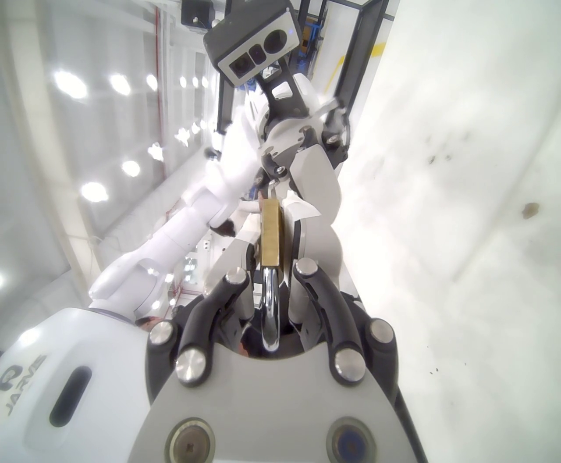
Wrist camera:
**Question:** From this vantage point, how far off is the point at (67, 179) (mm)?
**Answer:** Maybe 2840 millimetres.

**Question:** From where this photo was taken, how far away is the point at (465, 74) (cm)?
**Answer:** 22 centimetres, roughly.

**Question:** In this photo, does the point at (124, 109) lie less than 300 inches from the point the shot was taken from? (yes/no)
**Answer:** Yes.

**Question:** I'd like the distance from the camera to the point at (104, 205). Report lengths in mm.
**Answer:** 3798 millimetres or so.

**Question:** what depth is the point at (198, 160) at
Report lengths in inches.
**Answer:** 230 inches or so.

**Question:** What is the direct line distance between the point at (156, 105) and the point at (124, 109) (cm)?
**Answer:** They're about 87 centimetres apart.

